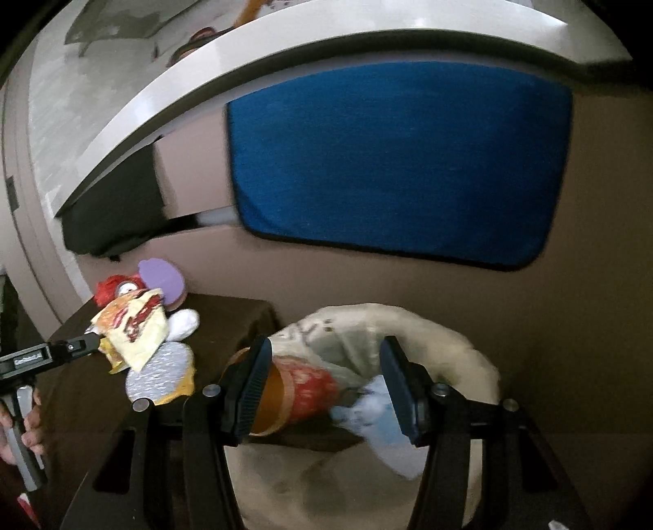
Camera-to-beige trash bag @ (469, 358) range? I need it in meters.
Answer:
0.180 m
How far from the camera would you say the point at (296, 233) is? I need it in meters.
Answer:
0.283 m
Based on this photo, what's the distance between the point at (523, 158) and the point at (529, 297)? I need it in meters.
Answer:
0.173 m
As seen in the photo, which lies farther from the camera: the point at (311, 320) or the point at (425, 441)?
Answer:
The point at (311, 320)
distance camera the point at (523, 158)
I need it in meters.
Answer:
0.165 m
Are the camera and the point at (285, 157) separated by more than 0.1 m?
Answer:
Yes
